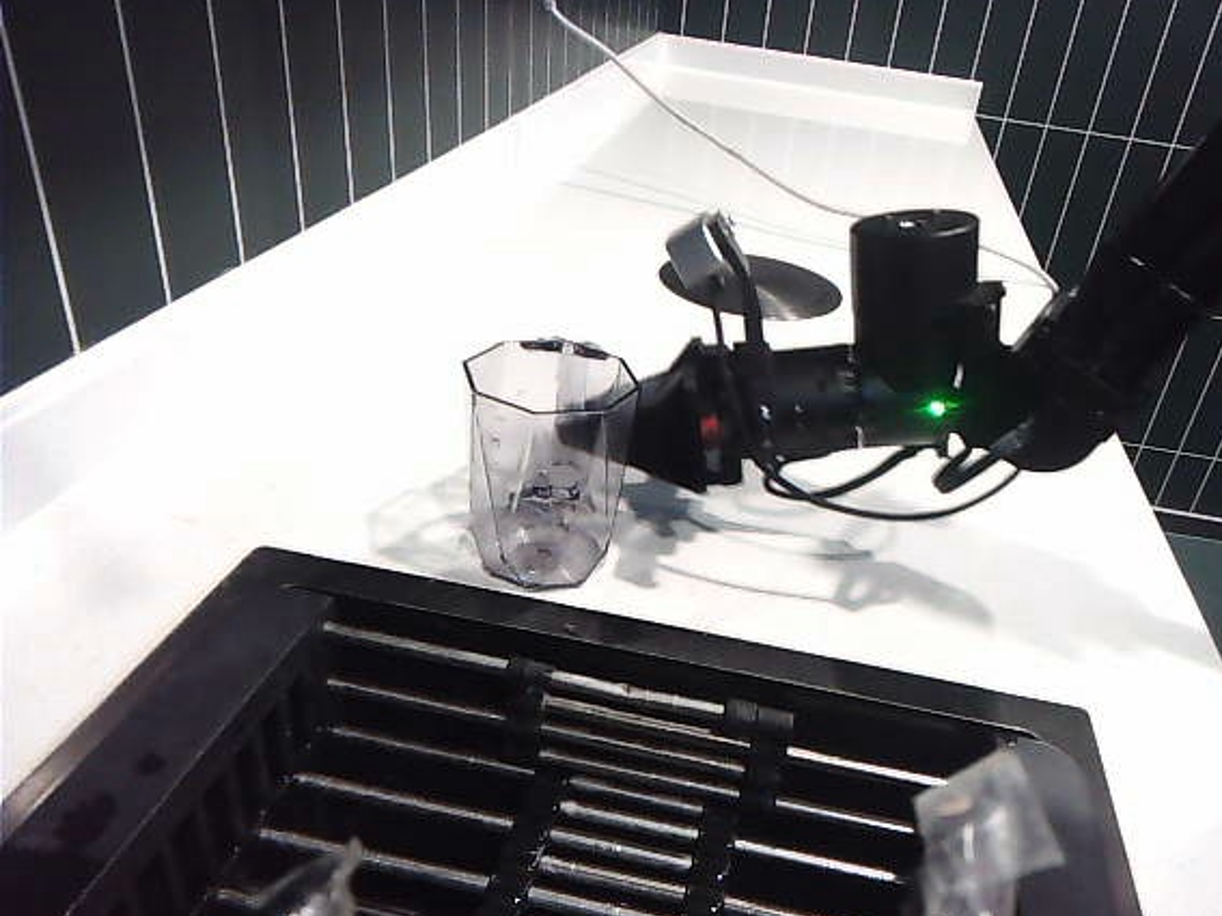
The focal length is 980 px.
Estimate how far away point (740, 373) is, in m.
0.488
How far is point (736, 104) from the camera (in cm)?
161.7
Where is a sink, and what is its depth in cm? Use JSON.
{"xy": [645, 729], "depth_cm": 43.7}
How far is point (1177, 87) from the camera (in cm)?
167.5
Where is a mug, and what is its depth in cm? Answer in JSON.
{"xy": [546, 460], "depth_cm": 43.8}
